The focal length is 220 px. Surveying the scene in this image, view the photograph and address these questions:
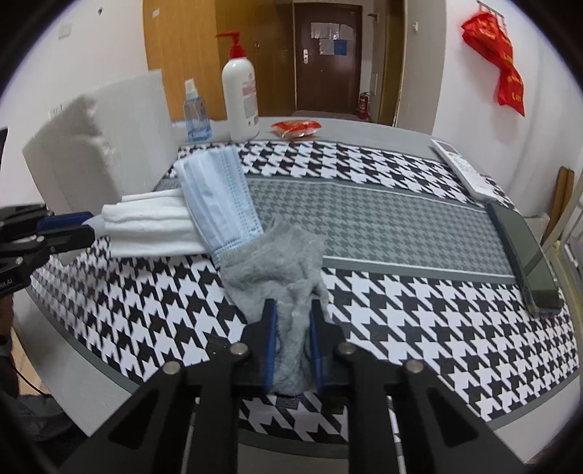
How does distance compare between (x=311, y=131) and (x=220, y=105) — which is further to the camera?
(x=220, y=105)

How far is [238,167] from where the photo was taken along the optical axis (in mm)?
161

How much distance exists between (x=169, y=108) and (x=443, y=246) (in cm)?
176.3

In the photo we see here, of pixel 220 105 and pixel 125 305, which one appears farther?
pixel 220 105

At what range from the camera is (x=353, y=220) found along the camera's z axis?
19.5cm

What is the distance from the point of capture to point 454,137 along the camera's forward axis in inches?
36.12

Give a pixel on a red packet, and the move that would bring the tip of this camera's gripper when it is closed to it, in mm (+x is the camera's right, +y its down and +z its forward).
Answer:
(295, 128), offset (5, -223, 186)

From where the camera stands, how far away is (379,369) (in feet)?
0.214

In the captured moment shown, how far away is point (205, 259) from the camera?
16.9 cm

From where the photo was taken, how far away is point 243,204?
0.163 metres

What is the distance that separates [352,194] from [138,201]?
200mm

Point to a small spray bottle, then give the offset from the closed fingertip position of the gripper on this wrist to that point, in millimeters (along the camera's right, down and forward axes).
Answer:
(197, 113), offset (-177, -286, 204)

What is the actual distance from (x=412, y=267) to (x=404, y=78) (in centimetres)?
196.4

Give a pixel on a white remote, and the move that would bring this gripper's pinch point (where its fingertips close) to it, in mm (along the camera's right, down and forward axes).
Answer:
[463,168], offset (257, -157, 117)

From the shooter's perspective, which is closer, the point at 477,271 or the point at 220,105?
the point at 477,271

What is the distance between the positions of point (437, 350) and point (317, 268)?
0.325ft

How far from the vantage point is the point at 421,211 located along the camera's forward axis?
0.668 feet

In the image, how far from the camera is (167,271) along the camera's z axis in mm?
161

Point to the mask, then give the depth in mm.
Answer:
[219,204], 153 mm

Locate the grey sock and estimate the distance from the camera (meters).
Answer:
(277, 255), 0.142 meters

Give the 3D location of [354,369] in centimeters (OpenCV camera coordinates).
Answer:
(2.1, 4.2, 6.7)

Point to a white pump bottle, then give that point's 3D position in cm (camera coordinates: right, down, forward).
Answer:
(241, 98), at (-7.8, -22.9, 28.1)

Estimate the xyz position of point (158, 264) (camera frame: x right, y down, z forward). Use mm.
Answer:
(-114, 14, 166)
